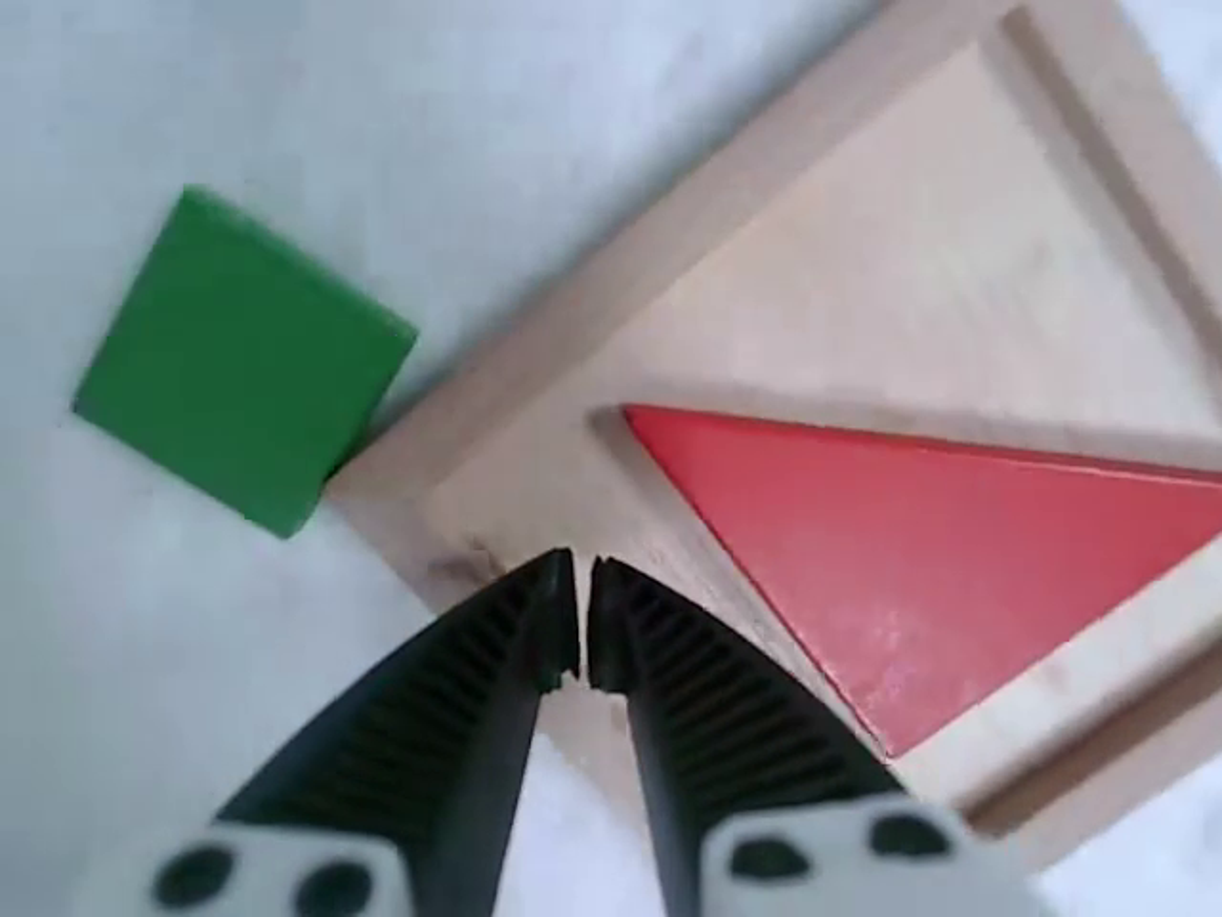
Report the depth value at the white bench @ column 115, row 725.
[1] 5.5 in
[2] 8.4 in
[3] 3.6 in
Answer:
[1] 5.5 in
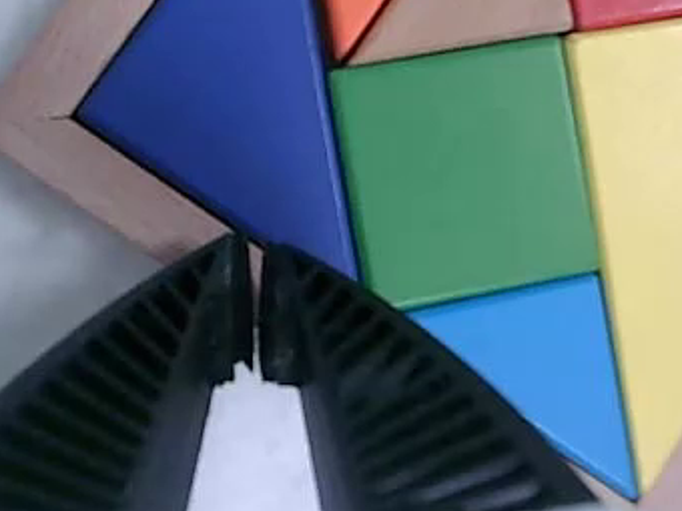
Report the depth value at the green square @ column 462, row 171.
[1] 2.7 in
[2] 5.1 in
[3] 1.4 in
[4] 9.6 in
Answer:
[2] 5.1 in
